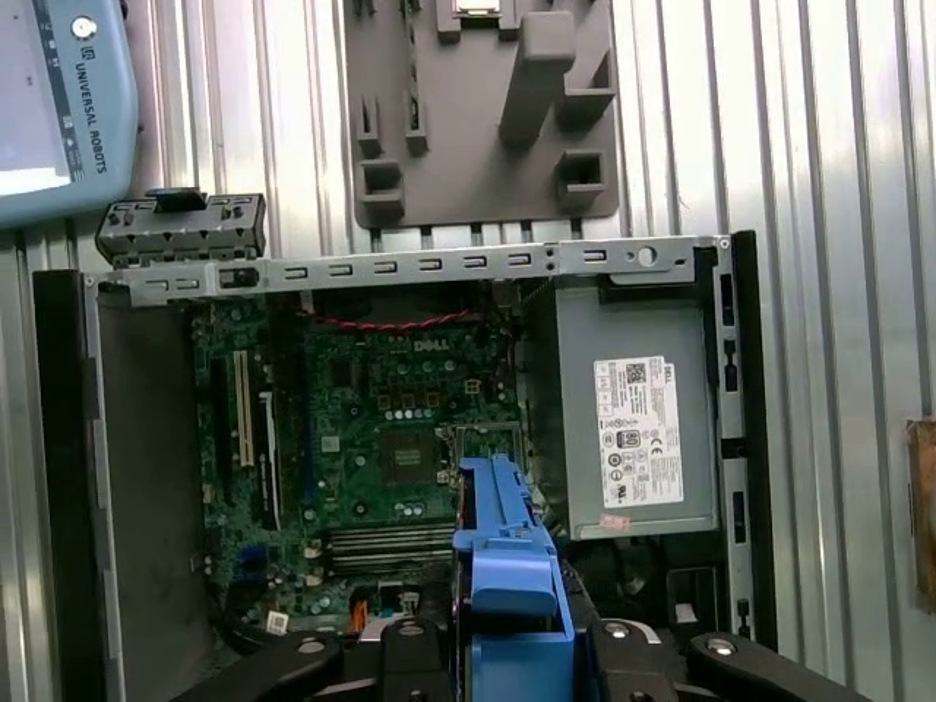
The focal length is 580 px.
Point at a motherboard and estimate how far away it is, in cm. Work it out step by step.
Pixel: (337, 427)
Endpoints: (201, 469), (522, 452)
Size in the image = sqrt((522 - 201)^2 + (469 - 452)^2) = 321 px
Actual size: about 24.2 cm
Depth = focal length * actual size / size in the image = 580 * 24.2 / 321 = 43.7 cm
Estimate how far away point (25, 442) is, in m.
0.450
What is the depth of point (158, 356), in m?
0.384
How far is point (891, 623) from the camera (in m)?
0.466
